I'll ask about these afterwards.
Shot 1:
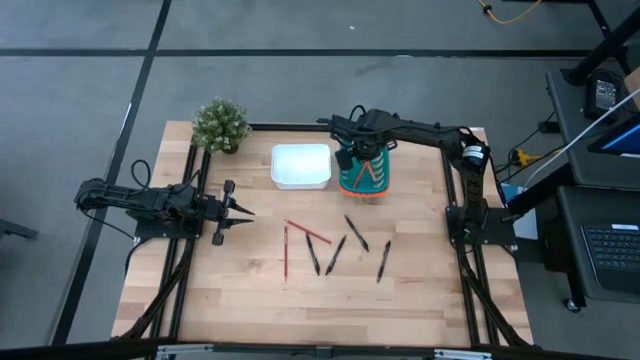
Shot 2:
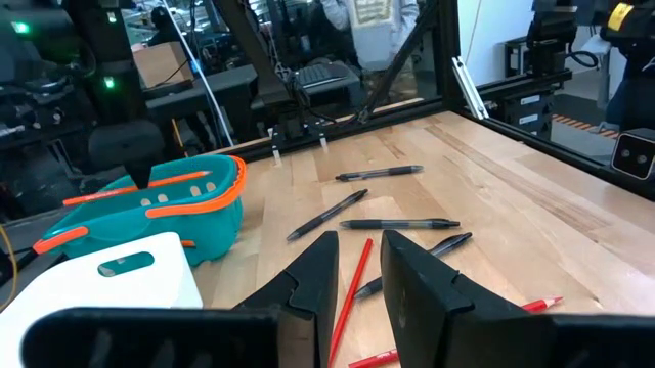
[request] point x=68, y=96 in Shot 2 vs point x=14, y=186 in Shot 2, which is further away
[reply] Point x=14, y=186 in Shot 2
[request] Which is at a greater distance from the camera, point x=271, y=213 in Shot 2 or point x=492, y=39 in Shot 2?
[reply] Point x=492, y=39 in Shot 2
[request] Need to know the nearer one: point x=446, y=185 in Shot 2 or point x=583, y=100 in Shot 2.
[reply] Point x=446, y=185 in Shot 2
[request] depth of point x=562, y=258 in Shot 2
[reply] 302 mm
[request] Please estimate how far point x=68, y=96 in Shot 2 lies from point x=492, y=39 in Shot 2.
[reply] 3899 mm
